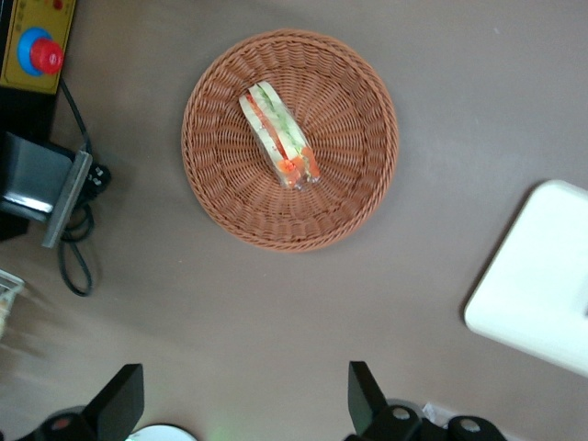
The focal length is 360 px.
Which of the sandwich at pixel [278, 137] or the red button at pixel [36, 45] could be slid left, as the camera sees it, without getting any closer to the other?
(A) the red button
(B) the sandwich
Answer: (A) the red button
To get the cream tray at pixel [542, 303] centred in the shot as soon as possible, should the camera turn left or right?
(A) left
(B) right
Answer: (B) right
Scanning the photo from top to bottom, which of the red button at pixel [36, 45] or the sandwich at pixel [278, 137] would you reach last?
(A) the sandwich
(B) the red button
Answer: (A) the sandwich
